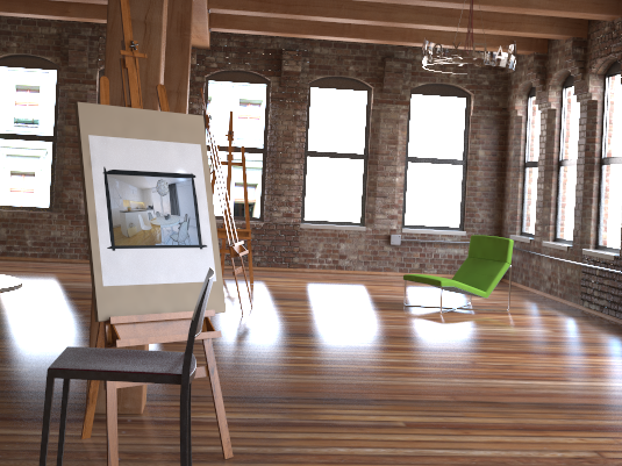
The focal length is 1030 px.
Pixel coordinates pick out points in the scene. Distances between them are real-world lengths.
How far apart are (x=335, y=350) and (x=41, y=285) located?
4756 millimetres

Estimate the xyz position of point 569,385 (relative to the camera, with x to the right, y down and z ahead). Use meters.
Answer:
(1.74, 1.03, 6.91)

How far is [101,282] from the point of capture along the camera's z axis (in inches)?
174

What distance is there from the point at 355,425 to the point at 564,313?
20.4ft

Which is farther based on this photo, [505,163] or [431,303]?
[505,163]

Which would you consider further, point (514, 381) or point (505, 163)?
point (505, 163)

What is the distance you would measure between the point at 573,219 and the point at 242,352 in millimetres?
6177

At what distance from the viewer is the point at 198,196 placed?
16.0 ft

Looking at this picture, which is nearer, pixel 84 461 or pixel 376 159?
pixel 84 461

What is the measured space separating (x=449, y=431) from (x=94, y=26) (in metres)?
10.5

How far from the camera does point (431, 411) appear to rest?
5.90 m

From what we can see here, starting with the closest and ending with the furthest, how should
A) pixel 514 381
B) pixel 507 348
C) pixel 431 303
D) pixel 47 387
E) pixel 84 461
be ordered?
1. pixel 47 387
2. pixel 84 461
3. pixel 514 381
4. pixel 507 348
5. pixel 431 303

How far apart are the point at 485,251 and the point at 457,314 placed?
3.24ft

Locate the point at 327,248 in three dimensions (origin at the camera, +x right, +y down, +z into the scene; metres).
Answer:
(0.24, 0.21, 14.89)

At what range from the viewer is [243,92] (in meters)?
14.9

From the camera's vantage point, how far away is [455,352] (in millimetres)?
8086

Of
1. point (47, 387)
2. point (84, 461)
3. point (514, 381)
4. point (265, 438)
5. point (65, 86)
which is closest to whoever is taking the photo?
point (47, 387)

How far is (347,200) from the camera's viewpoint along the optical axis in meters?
15.0

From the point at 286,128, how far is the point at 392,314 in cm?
510

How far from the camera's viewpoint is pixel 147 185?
4680 mm

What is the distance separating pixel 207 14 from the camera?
11492 millimetres

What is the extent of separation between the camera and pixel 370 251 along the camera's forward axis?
49.1 ft

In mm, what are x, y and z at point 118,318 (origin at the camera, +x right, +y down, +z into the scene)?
(-808, 359, 4412)
